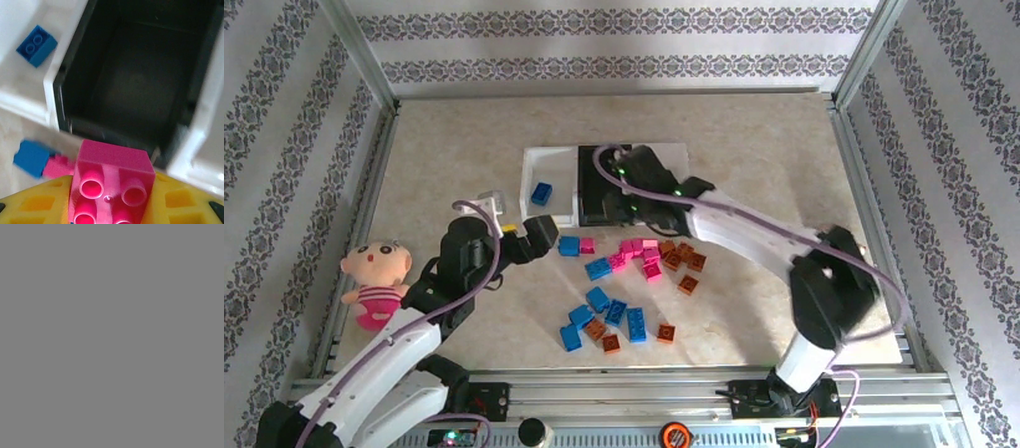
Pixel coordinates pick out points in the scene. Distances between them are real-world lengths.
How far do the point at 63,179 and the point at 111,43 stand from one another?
0.676ft

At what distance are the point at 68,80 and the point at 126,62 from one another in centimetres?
9.6

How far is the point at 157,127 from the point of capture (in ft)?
0.705

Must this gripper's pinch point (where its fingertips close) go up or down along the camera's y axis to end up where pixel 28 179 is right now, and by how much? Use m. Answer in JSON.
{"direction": "down", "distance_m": 0.052}

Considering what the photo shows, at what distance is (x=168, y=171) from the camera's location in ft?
0.575

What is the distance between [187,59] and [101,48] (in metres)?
0.103

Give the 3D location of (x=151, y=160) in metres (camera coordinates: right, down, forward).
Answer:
(0.037, 0.046, 0.177)

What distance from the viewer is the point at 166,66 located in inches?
8.96

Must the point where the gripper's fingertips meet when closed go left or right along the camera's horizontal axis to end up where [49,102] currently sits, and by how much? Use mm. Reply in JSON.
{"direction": "left", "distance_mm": 58}

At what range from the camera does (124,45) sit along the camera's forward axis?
0.795 ft

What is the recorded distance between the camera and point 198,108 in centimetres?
13.9

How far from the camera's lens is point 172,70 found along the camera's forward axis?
0.225 metres

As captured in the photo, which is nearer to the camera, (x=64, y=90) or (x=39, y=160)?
(x=64, y=90)

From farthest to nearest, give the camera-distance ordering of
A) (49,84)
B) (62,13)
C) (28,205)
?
(62,13), (49,84), (28,205)

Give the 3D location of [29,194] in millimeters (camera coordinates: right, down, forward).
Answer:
(-32, 31, 67)

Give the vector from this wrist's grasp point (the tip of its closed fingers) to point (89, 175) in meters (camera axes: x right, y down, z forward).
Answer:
(-0.003, -0.012, -0.025)

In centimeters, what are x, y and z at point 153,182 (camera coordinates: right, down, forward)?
(1.6, 2.7, 7.1)

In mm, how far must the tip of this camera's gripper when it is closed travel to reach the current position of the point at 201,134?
85

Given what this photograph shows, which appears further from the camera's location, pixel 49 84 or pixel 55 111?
pixel 55 111

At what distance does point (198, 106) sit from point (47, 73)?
0.131 meters

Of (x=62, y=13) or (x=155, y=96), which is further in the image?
(x=62, y=13)

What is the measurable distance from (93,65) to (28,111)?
0.305 ft

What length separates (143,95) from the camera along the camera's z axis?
0.225 meters

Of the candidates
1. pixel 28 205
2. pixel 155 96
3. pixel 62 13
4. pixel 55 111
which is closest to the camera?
pixel 28 205

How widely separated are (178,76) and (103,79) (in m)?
0.091

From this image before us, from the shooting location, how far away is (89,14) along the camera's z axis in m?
0.173

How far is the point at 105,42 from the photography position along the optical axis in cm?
22.4
